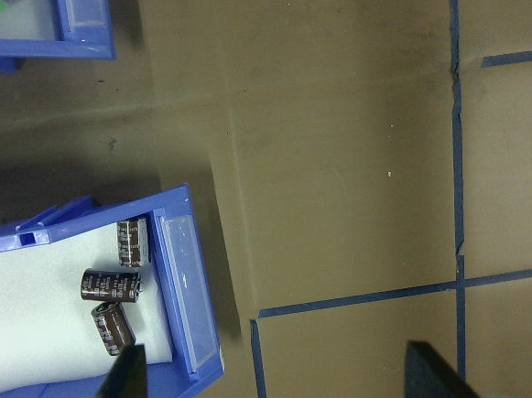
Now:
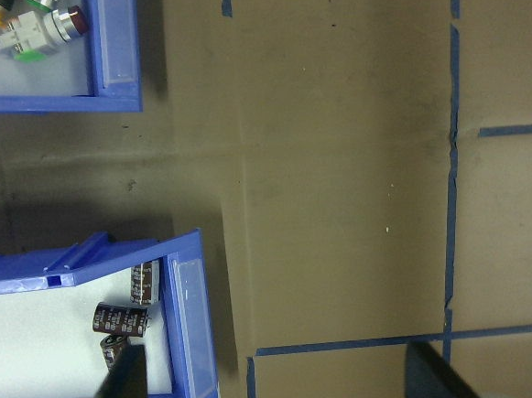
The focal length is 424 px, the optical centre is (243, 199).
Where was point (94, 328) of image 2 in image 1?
[83, 296]
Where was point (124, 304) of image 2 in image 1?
[112, 268]
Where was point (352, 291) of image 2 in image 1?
[356, 243]
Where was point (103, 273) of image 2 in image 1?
[82, 229]
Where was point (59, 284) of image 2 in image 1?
[33, 242]
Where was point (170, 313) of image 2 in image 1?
[163, 275]
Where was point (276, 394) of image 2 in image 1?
[282, 357]
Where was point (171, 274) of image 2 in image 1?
[160, 232]
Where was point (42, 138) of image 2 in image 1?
[13, 99]
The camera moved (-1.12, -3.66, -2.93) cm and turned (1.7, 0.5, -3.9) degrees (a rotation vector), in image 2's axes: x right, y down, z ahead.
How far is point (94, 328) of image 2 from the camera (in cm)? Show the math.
Match in image 1: (83, 296)
Lens distortion: small
Without the rotation = (83, 296) rotated by (-1.7, -0.5, 3.9) degrees = (71, 298)
Shift in y = 298 - 328 = -30 px
Pixels from centre = 298 - 199 = 99 px
Depth = (focal length * move down - pixels from centre * move ahead) / shift = (424 * (-3.66) - 99 * (-2.93)) / (-30) = (-1551.84 - (-290.07)) / (-30) = -1261.77 / (-30) = 42.1 cm
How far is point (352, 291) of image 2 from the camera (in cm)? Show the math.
Match in image 1: (356, 243)
Lens distortion: small
Without the rotation = (356, 243) rotated by (-1.7, -0.5, 3.9) degrees = (349, 263)
Shift in y = 263 - 291 = -28 px
Pixels from centre = 263 - 199 = 64 px
Depth = (focal length * move down - pixels from centre * move ahead) / shift = (424 * (-3.66) - 64 * (-2.93)) / (-28) = (-1551.84 - (-187.52)) / (-28) = -1364.32 / (-28) = 48.7 cm
